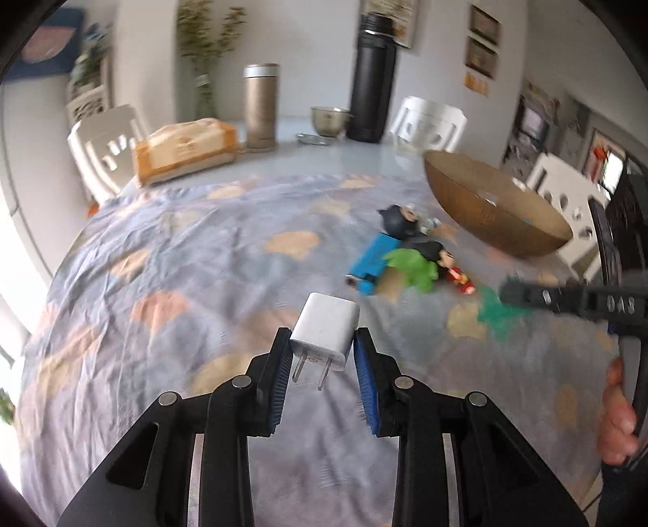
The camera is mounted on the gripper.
Depth order question: does the surface at (305, 311) come after the surface at (468, 87) going away from the camera? No.
Depth order question: does the bench located at (170, 251) come after the surface at (137, 365) going away from the camera? Yes.
Depth order question: does the surface at (214, 211) come after the surface at (458, 164) going away from the camera? No.
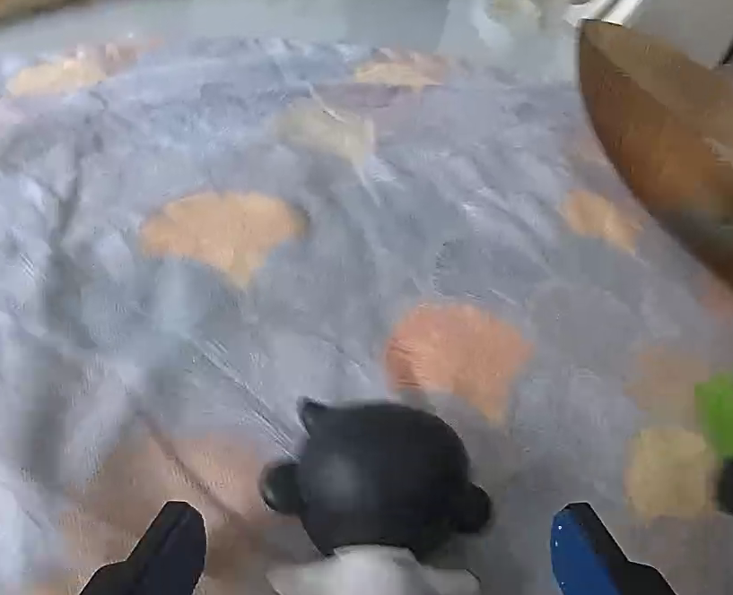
Depth order question: does the surface at (649, 388) come after the small figurine located at (379, 528) going away from the camera? Yes.
Depth order question: does the surface at (278, 65) come after the surface at (546, 224) going away from the camera? Yes.
Depth order question: does the patterned cloth located at (39, 268) come after the surface at (632, 89) going away from the camera? No.
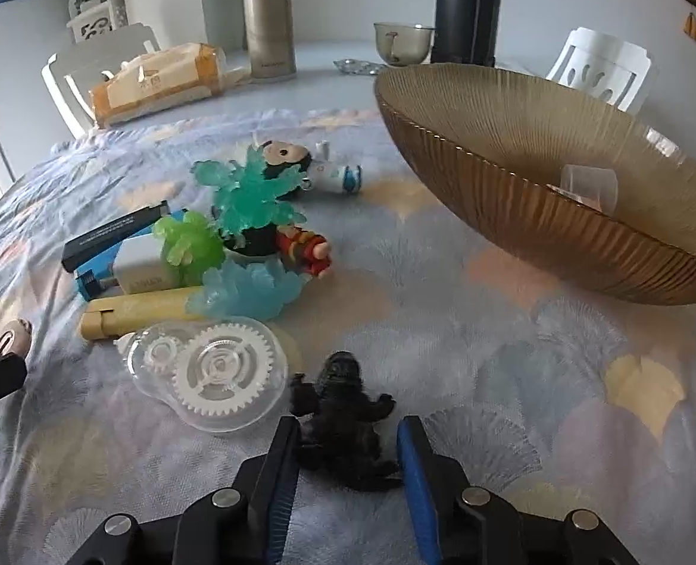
Depth order question: does the surface at (634, 338) come after the surface at (353, 447) going away from the camera? Yes.
Depth order question: does the amber bowl located at (549, 197) come after the surface at (346, 192) going away from the camera? No.
Depth order question: does the surface at (634, 523) come after the surface at (275, 48) going away from the camera? No.
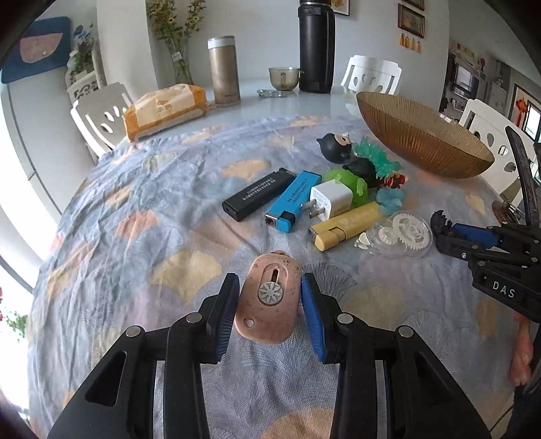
Depth order question: does the worktop located at (152, 220) come after the pink utility knife located at (268, 304) going away from the camera? Yes.
Depth order question: does the surface at (364, 191) come after the surface at (134, 348) going away from the camera? Yes.
Depth order question: does the surface at (121, 284) come after the surface at (151, 192) going away from the camera? No.
